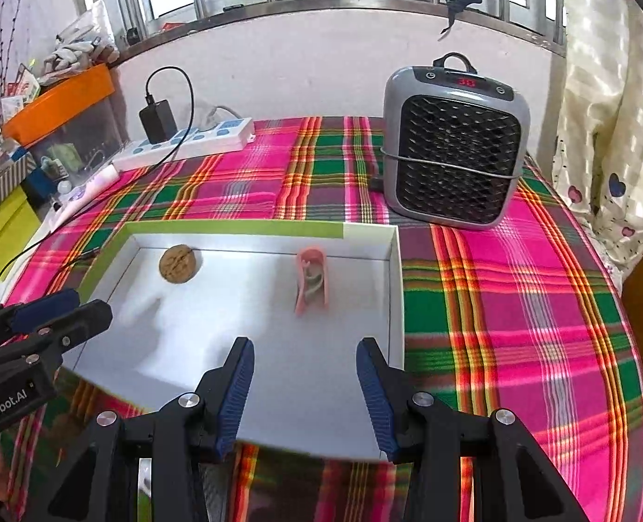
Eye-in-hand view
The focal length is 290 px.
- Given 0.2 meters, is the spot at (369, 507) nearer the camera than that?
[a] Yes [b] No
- a
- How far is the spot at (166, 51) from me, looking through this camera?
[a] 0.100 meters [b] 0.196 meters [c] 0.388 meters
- c
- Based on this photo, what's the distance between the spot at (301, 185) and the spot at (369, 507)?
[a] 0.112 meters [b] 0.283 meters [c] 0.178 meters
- b
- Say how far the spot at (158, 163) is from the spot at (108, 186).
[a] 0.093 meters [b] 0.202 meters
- a
